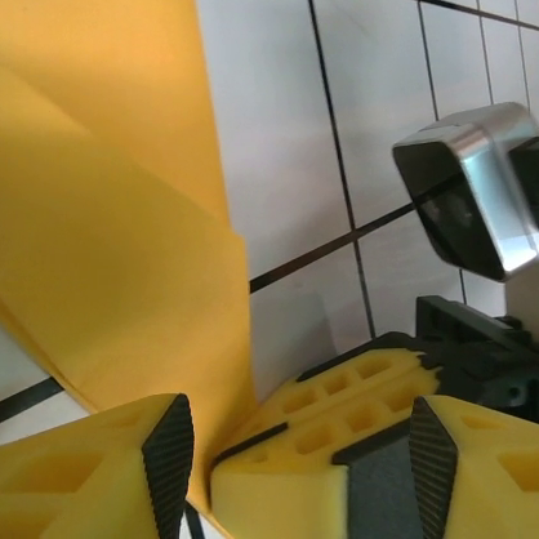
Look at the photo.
- does the paper at (65, 178) fall within 4 cm of gripper tips
- no
